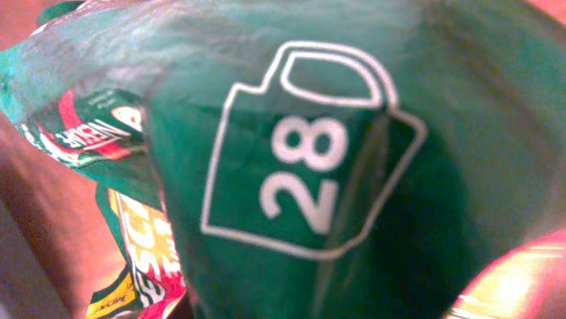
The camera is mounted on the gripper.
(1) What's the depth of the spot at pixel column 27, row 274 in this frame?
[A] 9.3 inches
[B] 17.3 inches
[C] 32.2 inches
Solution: [A]
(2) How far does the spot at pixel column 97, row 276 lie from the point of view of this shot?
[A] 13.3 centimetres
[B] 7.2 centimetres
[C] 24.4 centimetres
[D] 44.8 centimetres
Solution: [C]
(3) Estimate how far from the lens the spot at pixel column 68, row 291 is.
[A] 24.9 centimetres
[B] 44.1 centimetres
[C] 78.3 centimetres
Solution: [A]
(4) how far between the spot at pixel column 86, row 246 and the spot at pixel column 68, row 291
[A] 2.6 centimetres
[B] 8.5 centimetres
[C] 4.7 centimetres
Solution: [C]
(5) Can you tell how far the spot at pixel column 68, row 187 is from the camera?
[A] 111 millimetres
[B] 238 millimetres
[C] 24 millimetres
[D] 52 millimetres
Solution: [B]
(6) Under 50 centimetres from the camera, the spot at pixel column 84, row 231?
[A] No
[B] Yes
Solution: [B]
